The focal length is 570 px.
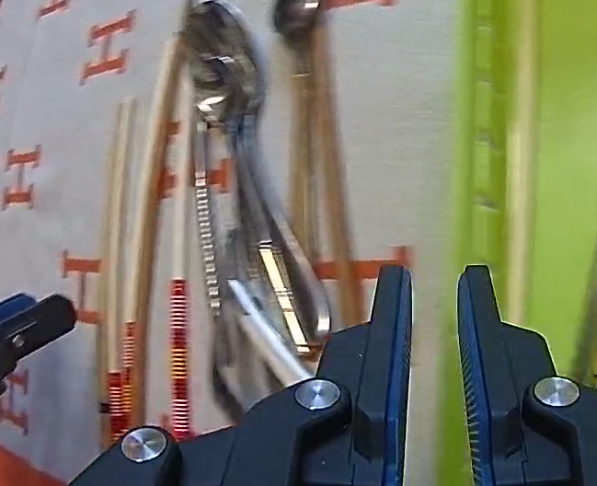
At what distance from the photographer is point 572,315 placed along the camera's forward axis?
0.560 feet

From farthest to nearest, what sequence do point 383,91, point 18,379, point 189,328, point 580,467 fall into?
1. point 18,379
2. point 189,328
3. point 383,91
4. point 580,467

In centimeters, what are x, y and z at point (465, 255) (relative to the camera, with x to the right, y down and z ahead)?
(4.7, 0.4, 15.6)

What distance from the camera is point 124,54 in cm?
32.2

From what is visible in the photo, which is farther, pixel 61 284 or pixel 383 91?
pixel 61 284

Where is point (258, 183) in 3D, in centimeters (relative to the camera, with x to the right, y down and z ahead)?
(-1.8, -2.5, 24.5)

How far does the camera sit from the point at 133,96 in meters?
0.31

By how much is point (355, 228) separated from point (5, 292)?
0.28 metres

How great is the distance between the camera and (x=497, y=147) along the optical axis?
0.573 ft

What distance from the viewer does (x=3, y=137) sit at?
394 millimetres

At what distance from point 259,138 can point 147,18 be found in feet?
0.43

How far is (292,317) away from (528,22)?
5.81 inches

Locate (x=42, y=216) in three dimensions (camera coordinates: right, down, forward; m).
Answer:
(-0.169, -0.011, 0.344)

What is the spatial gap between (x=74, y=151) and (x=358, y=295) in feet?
0.71

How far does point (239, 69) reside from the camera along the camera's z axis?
24.9 cm

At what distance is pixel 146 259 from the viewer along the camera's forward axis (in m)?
0.28

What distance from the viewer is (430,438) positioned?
19.5cm

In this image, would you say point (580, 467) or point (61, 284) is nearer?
point (580, 467)

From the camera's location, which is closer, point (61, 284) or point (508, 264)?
point (508, 264)

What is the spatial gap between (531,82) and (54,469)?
34.2 centimetres

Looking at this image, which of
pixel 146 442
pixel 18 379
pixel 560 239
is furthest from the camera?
pixel 18 379

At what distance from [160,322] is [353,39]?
0.534 feet

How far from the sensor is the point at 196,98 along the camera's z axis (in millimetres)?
261
